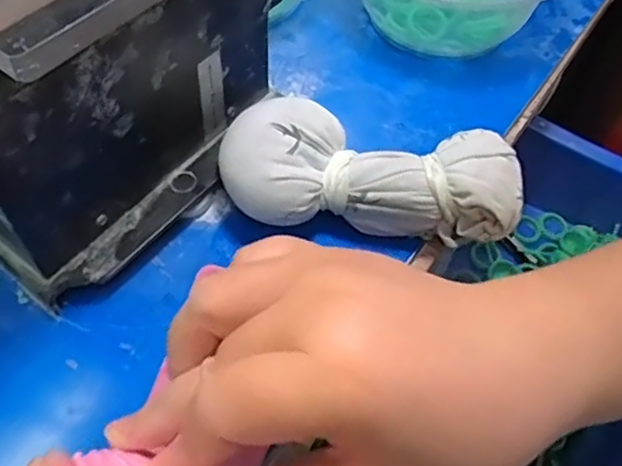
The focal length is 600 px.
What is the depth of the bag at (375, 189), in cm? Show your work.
Edges: (219, 152), (522, 187)
Actual span ≈ 14.3 cm
Span in the image = √((522 - 219)² + (187 - 152)²) = 305 px
Depth = focal length · actual span / span in the image = 600 · 14.3 / 305 = 28.1 cm
